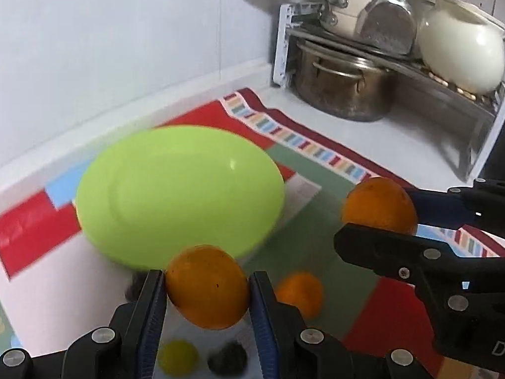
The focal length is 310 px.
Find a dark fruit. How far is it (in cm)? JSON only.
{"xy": [228, 363], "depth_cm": 18.3}
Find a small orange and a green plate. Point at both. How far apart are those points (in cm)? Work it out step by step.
Small orange: pixel (206, 284), depth ≈ 10.5 cm
Green plate: pixel (165, 190), depth ≈ 32.5 cm
Gap in the image plane ≈ 6.1 cm
Depth gap = 32.5 − 10.5 = 22.0 cm
Total distance = √(gap in the image plane² + depth gap²) = √(6.1² + 22.0²) = 22.8 cm
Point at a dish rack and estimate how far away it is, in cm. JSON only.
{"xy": [427, 94], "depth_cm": 48.2}
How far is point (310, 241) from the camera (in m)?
0.28
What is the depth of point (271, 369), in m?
0.07
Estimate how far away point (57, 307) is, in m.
0.23
